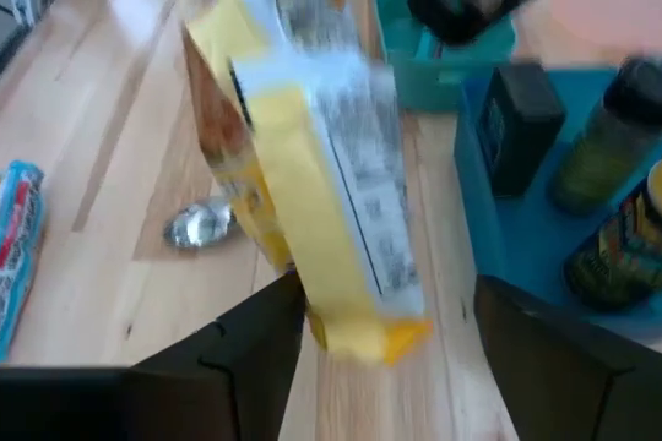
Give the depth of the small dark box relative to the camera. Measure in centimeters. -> 23cm
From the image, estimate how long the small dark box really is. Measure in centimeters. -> 9cm
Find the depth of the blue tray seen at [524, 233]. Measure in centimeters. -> 29cm
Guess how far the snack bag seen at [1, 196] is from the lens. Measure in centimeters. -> 26cm
